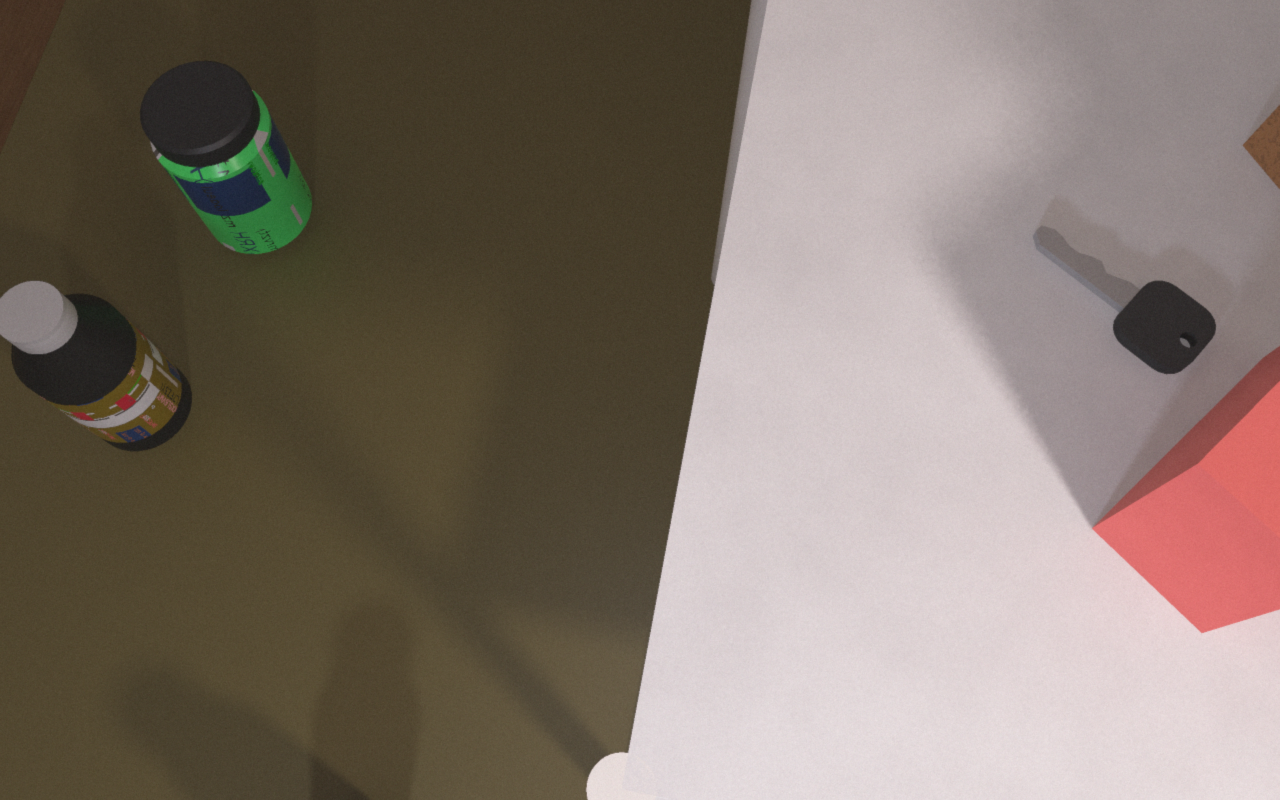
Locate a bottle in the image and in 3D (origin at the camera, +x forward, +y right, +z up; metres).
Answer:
(94,366), at (0.500, -0.252, 0.015)

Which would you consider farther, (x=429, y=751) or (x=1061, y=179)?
(x=429, y=751)

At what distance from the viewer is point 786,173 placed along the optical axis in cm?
27.4

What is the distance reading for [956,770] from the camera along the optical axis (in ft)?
0.736

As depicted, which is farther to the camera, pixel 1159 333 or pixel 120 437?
pixel 120 437

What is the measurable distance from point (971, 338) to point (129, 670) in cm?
46.0

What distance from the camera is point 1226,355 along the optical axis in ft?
0.845

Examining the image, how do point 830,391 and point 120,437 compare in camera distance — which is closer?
point 830,391

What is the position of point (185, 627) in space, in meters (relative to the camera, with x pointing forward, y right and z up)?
(0.546, -0.229, -0.115)

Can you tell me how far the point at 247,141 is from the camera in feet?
1.765

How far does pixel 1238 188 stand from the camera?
0.898 ft

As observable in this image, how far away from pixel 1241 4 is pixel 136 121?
0.590 meters

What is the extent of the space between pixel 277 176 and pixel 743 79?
26.7cm

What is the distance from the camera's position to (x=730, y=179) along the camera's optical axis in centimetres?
51.2

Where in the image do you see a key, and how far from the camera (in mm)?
[1139, 310], 257 mm

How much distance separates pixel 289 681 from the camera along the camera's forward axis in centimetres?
53.7

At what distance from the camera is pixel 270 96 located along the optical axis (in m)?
0.658

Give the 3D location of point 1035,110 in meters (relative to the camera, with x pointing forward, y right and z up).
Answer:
(0.281, 0.103, 0.075)

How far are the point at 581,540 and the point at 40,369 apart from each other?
26.6 centimetres
